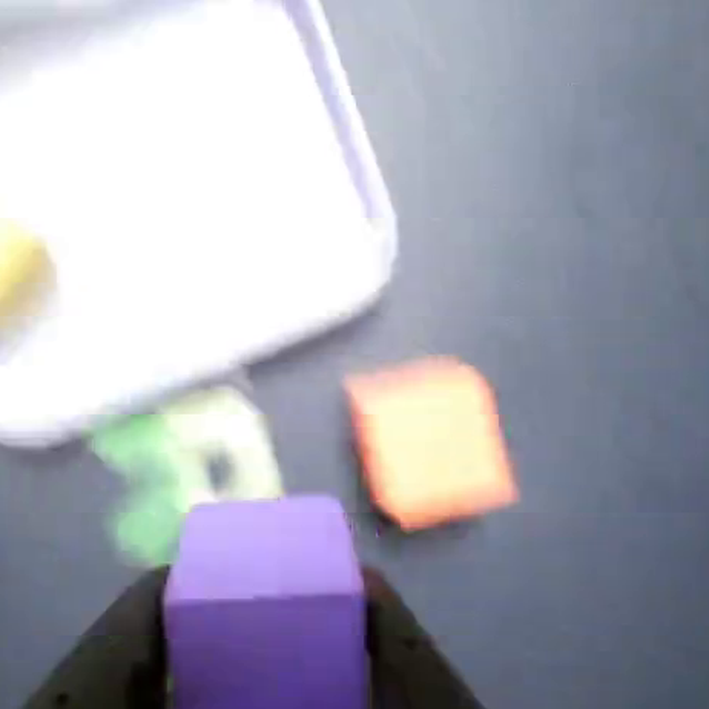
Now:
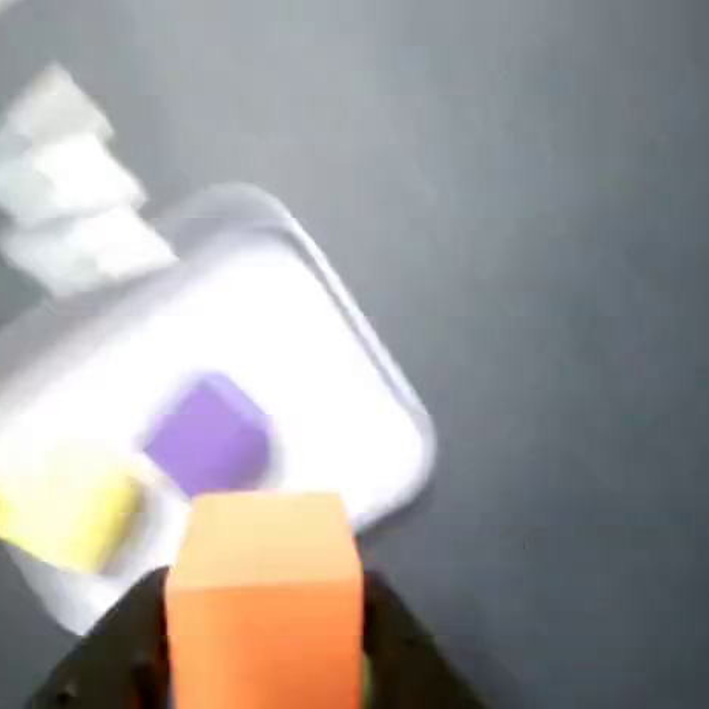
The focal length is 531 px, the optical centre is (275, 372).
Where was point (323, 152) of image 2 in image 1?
out of view
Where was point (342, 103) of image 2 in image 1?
out of view
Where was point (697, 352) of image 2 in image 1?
out of view
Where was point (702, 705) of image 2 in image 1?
[641, 585]
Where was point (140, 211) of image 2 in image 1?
out of view
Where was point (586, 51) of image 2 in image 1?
out of view
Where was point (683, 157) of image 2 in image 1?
out of view
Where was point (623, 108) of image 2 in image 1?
out of view
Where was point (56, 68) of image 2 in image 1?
out of view
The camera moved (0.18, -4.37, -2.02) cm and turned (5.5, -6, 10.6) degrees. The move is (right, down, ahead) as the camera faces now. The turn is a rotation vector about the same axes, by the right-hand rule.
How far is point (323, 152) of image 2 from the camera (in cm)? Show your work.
In image 1: out of view, so can't triangulate
Depth by eye ≈ 14.9 cm
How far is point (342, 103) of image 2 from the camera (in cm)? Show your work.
In image 1: out of view, so can't triangulate
Depth by eye ≈ 14.8 cm
